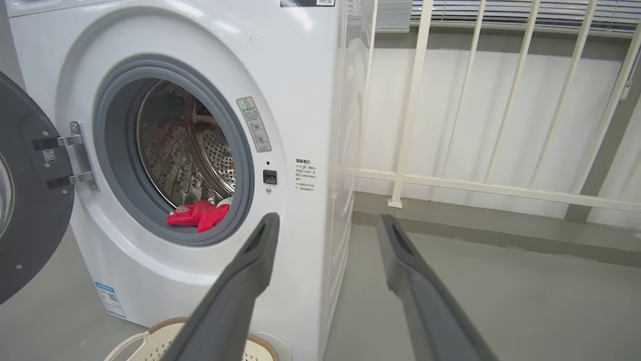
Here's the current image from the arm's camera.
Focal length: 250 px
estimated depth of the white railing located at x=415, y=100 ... 1111 millimeters.
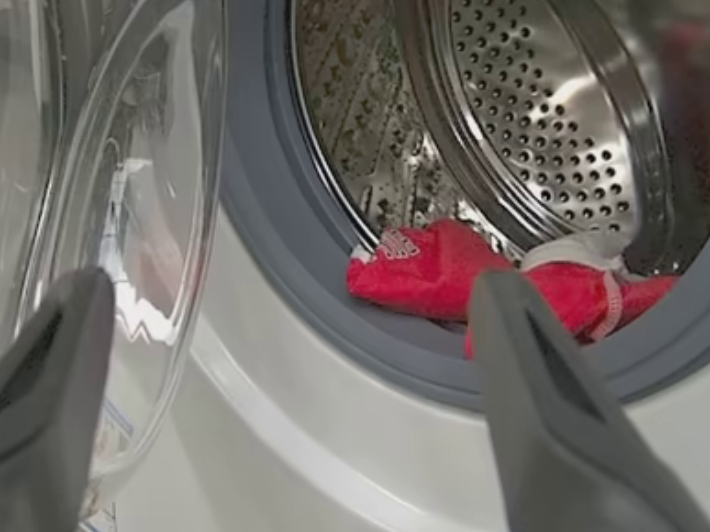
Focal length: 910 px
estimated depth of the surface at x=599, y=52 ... 765 millimeters.
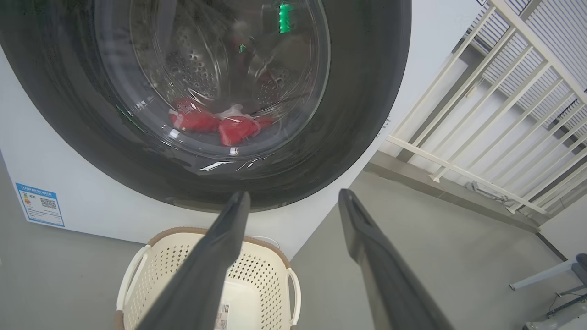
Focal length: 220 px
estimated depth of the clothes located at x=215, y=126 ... 428 millimeters.
